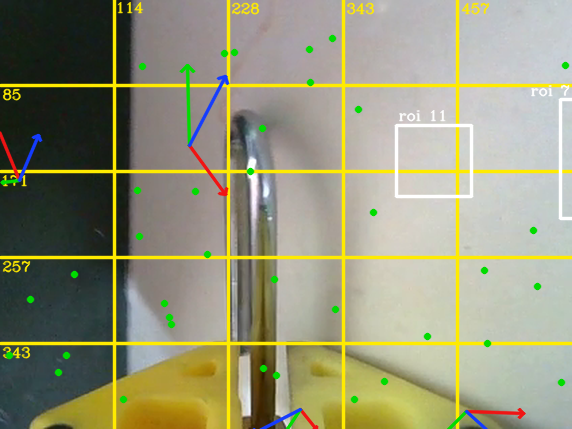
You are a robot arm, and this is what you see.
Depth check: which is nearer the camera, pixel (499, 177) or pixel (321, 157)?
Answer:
pixel (499, 177)
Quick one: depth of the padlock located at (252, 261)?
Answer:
81 millimeters
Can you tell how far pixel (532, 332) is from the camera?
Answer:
65 millimeters
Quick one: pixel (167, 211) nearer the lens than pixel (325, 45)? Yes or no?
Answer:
no
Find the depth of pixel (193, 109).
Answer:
106 millimeters
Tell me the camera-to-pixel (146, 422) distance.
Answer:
74 millimeters
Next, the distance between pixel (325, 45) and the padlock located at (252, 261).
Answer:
34 millimeters
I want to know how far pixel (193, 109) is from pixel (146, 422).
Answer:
59 millimeters
